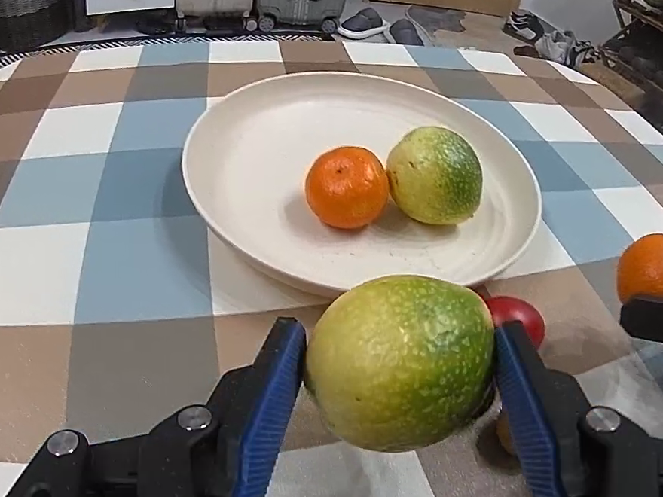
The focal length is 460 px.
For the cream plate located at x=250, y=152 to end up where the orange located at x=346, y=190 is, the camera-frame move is 64 millimeters right, 25 millimeters down and 49 millimeters back.
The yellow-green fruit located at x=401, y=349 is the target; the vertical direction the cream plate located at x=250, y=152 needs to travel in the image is down.
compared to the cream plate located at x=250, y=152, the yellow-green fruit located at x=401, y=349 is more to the right in this shot.
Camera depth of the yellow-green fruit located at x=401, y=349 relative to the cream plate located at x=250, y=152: closer.
